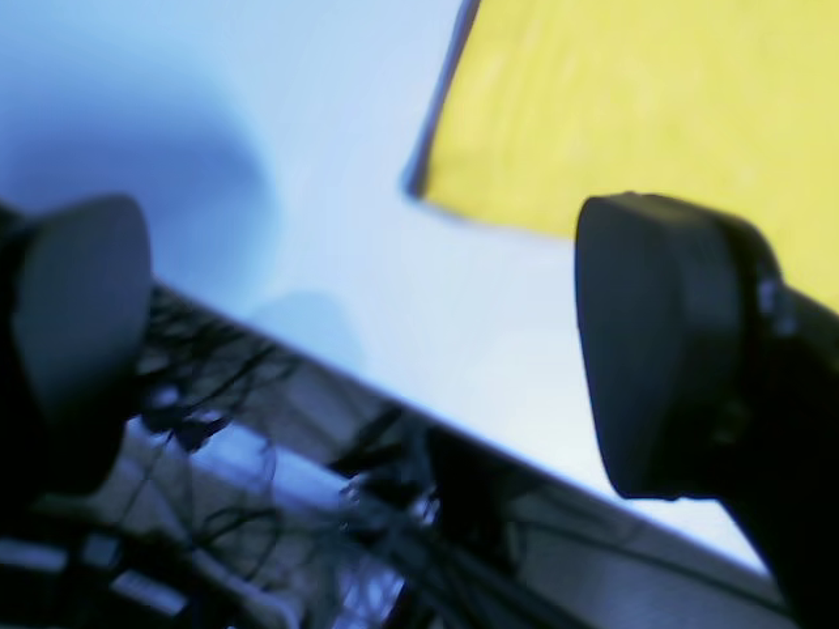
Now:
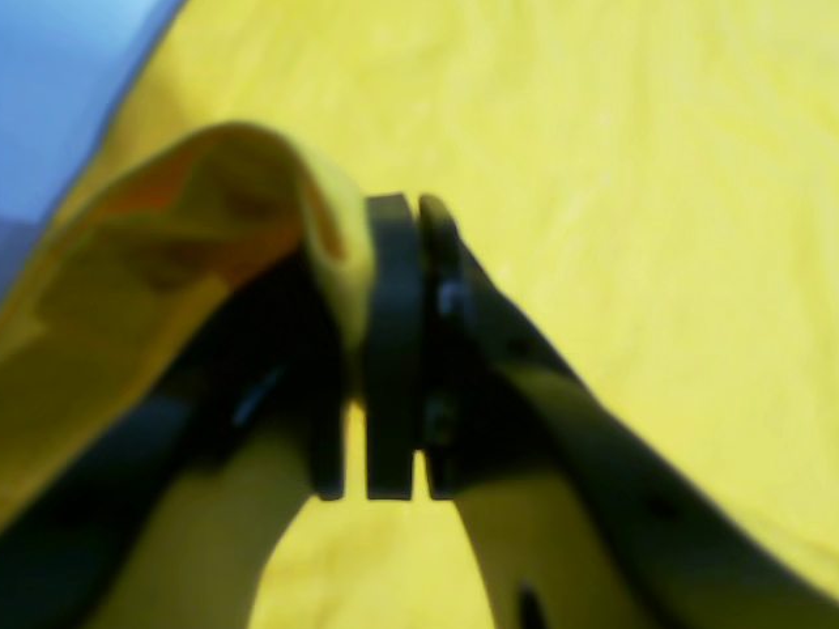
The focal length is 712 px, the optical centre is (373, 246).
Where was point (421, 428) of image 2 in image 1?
on the gripper
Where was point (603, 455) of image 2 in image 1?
on the gripper
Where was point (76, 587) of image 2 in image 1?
on the gripper
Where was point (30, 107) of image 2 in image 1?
out of view
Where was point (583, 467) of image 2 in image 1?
on the gripper
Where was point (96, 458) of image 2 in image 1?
on the gripper
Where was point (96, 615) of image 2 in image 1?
on the gripper
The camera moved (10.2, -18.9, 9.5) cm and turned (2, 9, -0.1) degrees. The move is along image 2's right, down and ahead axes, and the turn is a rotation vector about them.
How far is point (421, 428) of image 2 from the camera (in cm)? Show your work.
In image 1: it moves with the camera, so can't triangulate
Depth: about 9.4 cm
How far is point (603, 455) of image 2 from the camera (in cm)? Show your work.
In image 1: it moves with the camera, so can't triangulate
Depth: about 6.6 cm
